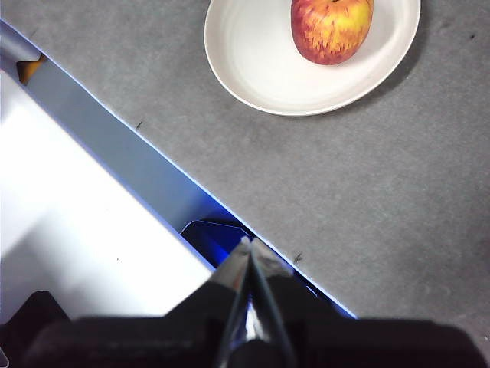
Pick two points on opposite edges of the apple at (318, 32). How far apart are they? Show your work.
Actual span ≈ 6.2 cm
Edge pixels: (292, 32), (367, 32)
Span in pixels = 367 - 292 = 75 px
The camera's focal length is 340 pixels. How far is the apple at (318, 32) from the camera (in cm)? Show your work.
Distance from the camera = focal length * actual span / span in pixels = 340 * 6.2 / 75 = 28.1 cm
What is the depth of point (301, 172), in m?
0.318
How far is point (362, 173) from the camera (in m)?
0.303
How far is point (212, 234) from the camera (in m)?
0.994
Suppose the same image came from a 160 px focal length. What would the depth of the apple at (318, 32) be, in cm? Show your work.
Distance from the camera = focal length * actual span / span in pixels = 160 * 6.2 / 75 = 13.2 cm
